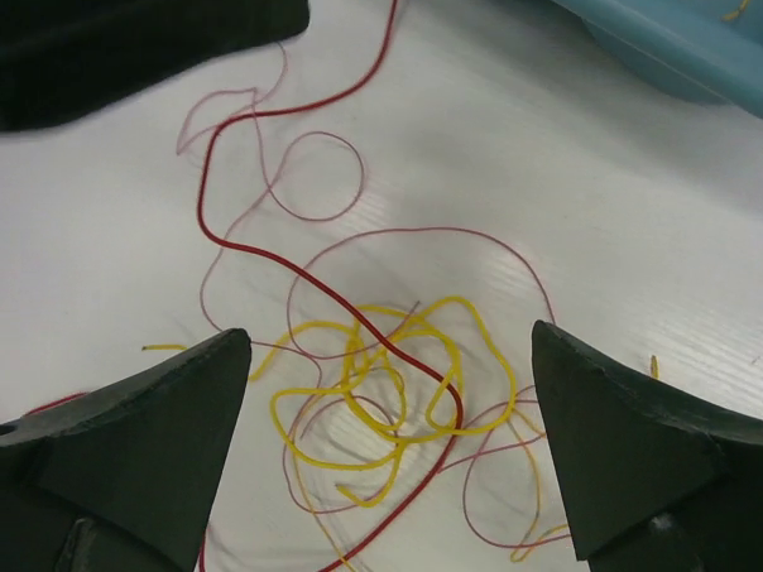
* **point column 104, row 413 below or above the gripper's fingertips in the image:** below
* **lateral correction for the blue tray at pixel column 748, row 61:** right
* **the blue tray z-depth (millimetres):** 172
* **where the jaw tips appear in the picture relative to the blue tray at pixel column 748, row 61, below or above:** below
